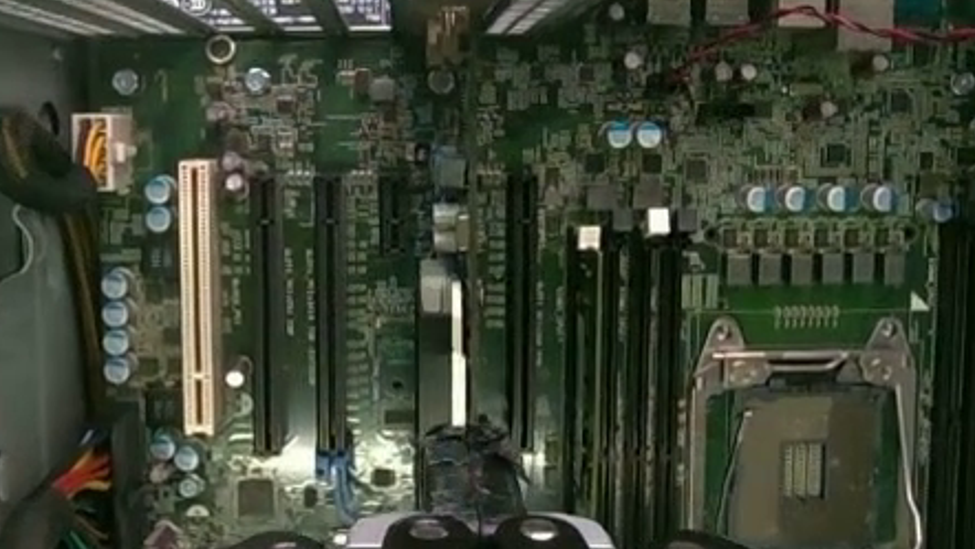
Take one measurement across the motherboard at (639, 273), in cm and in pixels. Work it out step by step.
Physical span ≈ 28.6 cm
Edge pixels: (101, 252), (972, 287)
Span in the image = √((972 − 101)² + (287 − 252)²) = 872 px
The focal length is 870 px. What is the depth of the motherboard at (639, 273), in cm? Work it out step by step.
Distance from the camera = focal length × physical span / span in the image = 870 × 28.6 / 872 = 28.5 cm
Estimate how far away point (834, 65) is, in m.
0.281
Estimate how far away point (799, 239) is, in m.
0.284
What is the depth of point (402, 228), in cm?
27.7
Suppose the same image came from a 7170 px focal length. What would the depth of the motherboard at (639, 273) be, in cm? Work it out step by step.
Distance from the camera = focal length × physical span / span in the image = 7170 × 28.6 / 872 = 235.2 cm
